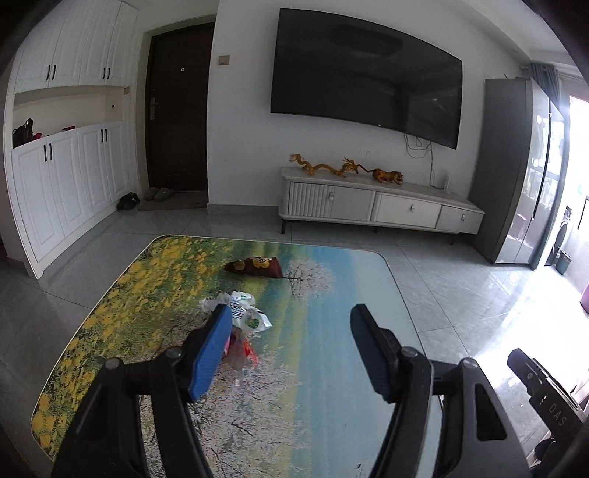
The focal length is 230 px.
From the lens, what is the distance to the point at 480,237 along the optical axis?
1.581 meters

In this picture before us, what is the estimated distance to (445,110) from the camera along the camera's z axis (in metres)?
1.291

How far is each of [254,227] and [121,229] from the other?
1.188 meters

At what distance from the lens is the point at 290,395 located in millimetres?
236

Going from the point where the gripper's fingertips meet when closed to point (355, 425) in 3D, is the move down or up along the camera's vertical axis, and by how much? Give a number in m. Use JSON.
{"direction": "down", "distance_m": 0.175}

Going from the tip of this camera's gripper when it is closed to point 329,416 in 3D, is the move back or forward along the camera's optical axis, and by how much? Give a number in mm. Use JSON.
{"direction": "forward", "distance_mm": 80}

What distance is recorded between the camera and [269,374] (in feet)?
0.849

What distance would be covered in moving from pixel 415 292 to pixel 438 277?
0.303 metres

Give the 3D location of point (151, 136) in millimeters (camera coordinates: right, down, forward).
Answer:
(-1587, -1262, 1968)

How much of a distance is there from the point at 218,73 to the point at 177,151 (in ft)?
3.597

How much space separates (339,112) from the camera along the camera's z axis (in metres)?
1.373

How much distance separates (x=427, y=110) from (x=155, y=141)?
2.698m

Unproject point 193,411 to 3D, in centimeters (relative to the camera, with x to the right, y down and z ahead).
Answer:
(-11.6, 19.5, 19.7)

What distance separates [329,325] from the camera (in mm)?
339

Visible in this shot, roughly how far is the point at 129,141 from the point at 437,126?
2.968 metres

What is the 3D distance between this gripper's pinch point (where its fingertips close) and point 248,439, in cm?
18.9

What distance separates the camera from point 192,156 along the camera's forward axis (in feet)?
6.895

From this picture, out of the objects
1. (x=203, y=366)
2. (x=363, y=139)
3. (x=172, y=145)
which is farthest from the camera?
(x=172, y=145)

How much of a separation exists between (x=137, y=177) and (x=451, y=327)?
9.776 ft

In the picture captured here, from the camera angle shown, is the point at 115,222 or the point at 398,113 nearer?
the point at 398,113

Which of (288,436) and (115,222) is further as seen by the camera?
(115,222)

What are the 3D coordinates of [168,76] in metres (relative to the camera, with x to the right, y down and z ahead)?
(-1.325, -1.849, 1.632)

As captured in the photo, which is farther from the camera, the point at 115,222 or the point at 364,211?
the point at 115,222

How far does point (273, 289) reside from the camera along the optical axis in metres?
0.404

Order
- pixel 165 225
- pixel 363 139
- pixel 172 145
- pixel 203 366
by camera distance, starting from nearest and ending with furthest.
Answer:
pixel 203 366
pixel 363 139
pixel 165 225
pixel 172 145

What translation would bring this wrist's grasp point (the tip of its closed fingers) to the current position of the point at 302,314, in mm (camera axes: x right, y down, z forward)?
(18, 74, 225)

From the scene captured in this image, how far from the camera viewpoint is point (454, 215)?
60.13 inches
